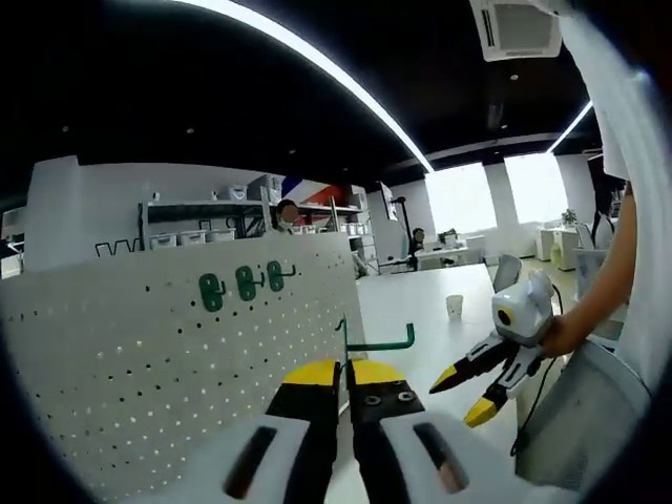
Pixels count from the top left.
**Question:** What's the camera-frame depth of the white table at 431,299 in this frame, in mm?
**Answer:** approximately 1043 millimetres

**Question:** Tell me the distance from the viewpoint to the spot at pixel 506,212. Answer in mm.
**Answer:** approximately 4255 millimetres

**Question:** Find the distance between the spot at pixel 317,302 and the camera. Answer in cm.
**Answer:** approximately 37.9 centimetres

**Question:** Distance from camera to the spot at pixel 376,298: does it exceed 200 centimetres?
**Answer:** no

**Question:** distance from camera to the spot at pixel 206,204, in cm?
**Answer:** approximately 206.4 centimetres

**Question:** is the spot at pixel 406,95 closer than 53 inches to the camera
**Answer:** no

